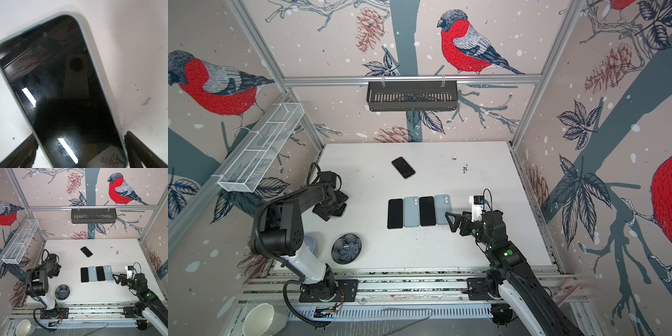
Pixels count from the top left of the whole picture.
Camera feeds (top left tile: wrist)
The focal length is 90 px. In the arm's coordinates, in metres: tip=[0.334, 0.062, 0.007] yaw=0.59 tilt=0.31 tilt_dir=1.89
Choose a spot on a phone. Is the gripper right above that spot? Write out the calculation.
Phone: at (60, 87)
Going straight down, the gripper lands at: (79, 136)
Error right in the picture ≈ -0.017 m
Error up in the picture ≈ 0.048 m
Picture right, in the arm's axes = (cos(yaw), sin(yaw)) = (cos(0.59), sin(0.59)) = (0.831, 0.556)
Picture up, in the arm's axes = (-sin(yaw), cos(yaw)) = (-0.556, 0.831)
Move = error right * picture right + error up * picture up = -0.017 * (0.831, 0.556) + 0.048 * (-0.556, 0.831) = (-0.041, 0.030) m
New position = tip + move = (0.334, 0.062) + (-0.041, 0.030) = (0.293, 0.092) m
Distance to move = sqrt((-0.041)^2 + 0.030^2) = 0.051 m
Lined up (within 0.02 m)? 0.051 >= 0.02, so no
